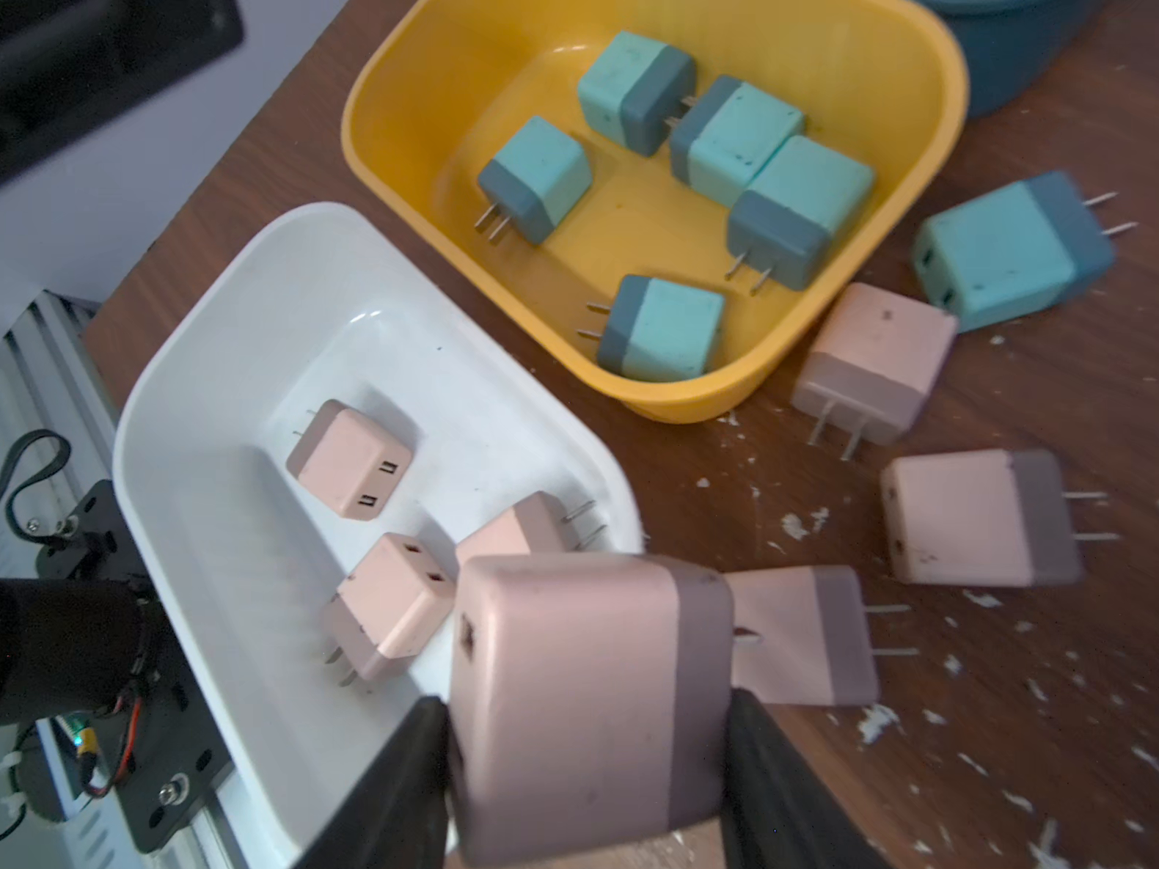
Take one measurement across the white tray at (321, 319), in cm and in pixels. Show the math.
True span: about 16.8 cm
Opposite edges: (176, 634), (499, 348)
Apparent span = sqrt((499 - 176)^2 + (634 - 348)^2) = 431 px
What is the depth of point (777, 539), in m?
0.205
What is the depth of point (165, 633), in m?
0.269
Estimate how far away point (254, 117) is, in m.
0.409
